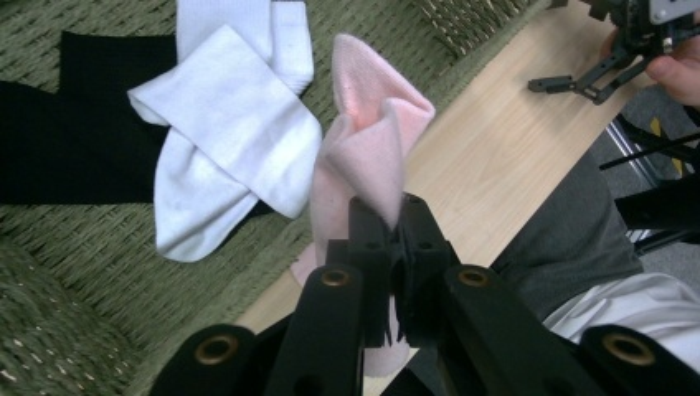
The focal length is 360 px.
the white socks at (231, 141) distance to camera (millimetres) ... 264
distance camera to the point at (327, 116) (millimetres) ... 310
the point at (357, 276) z-depth (millimetres) ... 73
camera range to the point at (217, 66) (millimetres) ... 253
the point at (192, 32) camera range (millimetres) ... 267
sensor-to-point at (324, 208) distance (millimetres) ... 137
distance from camera to the point at (137, 372) (millimetres) ... 230
